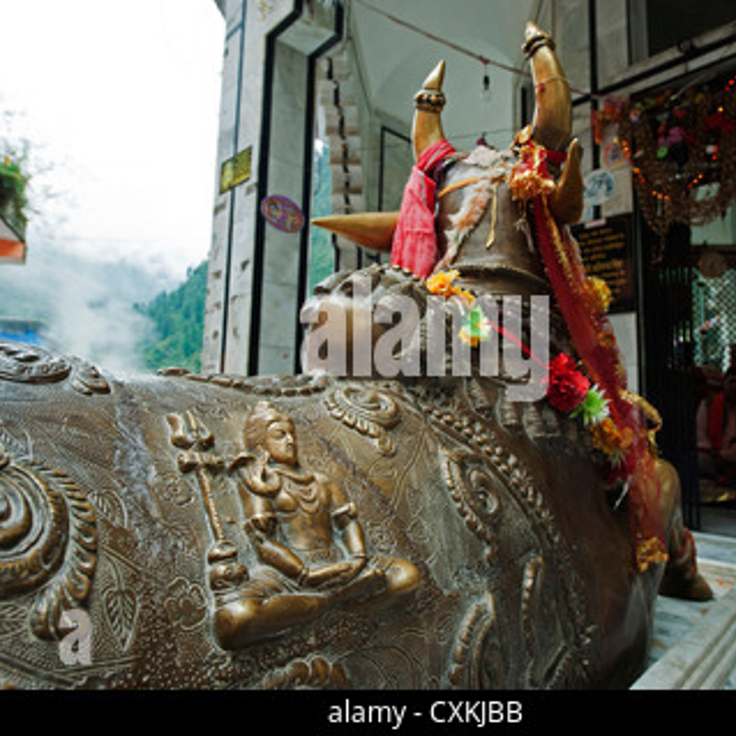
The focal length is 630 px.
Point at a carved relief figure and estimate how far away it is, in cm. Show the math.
Position in the image: (298, 541)
Opposite edges: (261, 402), (319, 614)
Apparent span = sqrt((319 - 261)^2 + (614 - 402)^2) = 220 px
Real span: about 27.3 cm
Depth = focal length * real span / apparent span = 630 * 27.3 / 220 = 78.2 cm
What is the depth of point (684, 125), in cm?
352.5
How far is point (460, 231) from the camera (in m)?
1.316
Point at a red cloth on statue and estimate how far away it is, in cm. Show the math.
Position in the image: (418, 215)
Opposite edges: (411, 271), (434, 144)
Apparent span = sqrt((434 - 411)^2 + (271 - 144)^2) = 129 px
Real span: about 28.4 cm
Depth = focal length * real span / apparent span = 630 * 28.4 / 129 = 138.7 cm
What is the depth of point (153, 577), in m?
0.683
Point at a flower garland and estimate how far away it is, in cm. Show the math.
Position in the image: (589, 344)
Opposite edges: (515, 141), (658, 561)
Apparent span = sqrt((658 - 515)^2 + (561 - 141)^2) = 444 px
Real span: about 91.7 cm
Depth = focal length * real span / apparent span = 630 * 91.7 / 444 = 130.1 cm
